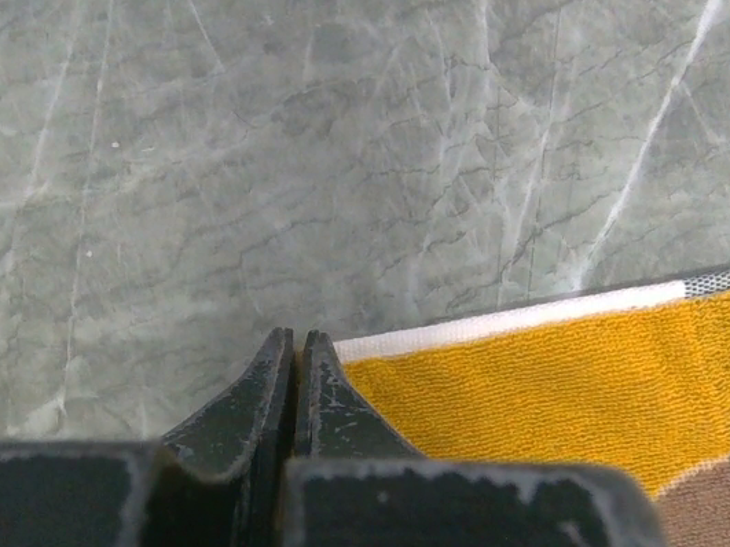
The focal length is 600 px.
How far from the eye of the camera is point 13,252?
150 mm

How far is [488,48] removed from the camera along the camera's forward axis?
0.536 ft

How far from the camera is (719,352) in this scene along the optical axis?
0.539ft

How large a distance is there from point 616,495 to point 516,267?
0.132 metres

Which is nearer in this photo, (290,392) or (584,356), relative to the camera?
(290,392)

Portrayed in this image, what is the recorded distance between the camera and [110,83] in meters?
0.154

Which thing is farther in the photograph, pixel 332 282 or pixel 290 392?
pixel 332 282

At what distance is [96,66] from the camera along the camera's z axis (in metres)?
0.154

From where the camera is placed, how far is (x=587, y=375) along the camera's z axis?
0.530 feet

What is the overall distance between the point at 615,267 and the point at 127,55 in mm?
143

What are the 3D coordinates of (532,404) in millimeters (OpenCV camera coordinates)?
(44, 35, 160)

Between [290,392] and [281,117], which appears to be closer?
[290,392]

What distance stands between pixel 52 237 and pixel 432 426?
112mm

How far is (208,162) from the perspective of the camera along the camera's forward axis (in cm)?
15.5

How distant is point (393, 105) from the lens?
0.527 feet

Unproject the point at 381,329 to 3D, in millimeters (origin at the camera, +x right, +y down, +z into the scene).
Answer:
(4, 15, 158)

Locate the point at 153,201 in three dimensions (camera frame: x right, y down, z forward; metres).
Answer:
(-0.056, -0.019, 0.154)

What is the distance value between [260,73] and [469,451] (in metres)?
0.115

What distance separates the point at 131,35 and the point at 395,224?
3.43 inches

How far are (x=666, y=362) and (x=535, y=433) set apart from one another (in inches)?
1.58

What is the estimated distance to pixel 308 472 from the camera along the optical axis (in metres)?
0.034
